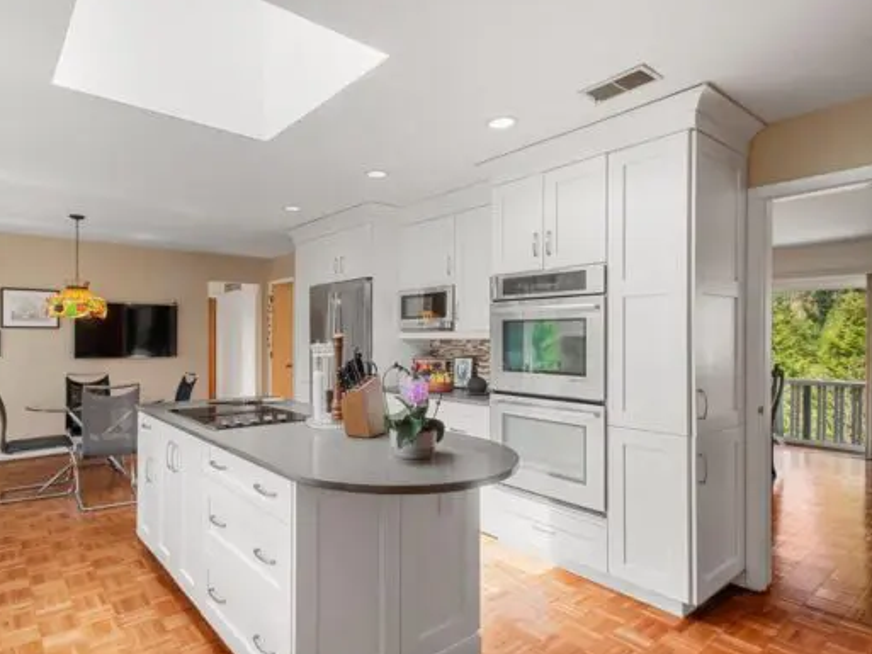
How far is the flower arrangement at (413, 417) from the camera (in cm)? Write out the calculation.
Edge pixels: (402, 378), (432, 456)
True span ≈ 27.5 cm
Apparent span = √((432 - 402)² + (456 - 378)²) = 84 px
Focal length ≈ 550 px
Distance = focal length · true span / apparent span = 550 · 27.5 / 84 = 180.1 cm
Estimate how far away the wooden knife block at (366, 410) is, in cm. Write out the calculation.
Edge pixels: (371, 376), (371, 438)
True span ≈ 24.6 cm
Apparent span = 438 - 376 = 62 px
Distance = focal length · true span / apparent span = 550 · 24.6 / 62 = 218.2 cm
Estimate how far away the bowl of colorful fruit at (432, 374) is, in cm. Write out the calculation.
Edge pixels: (411, 369), (450, 369)
True span ≈ 30.0 cm
Apparent span = 450 - 411 = 39 px
Distance = focal length · true span / apparent span = 550 · 30.0 / 39 = 423.1 cm
